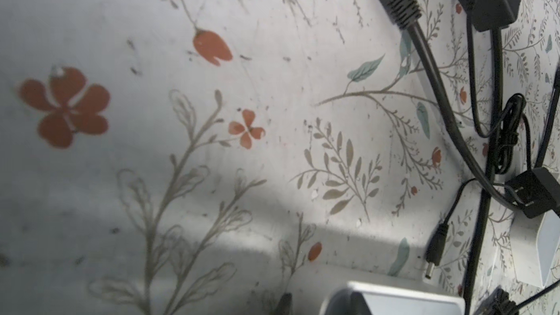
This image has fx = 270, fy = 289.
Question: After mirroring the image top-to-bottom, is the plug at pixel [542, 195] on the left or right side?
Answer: Right.

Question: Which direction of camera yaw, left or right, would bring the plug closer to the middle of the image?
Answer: Right.

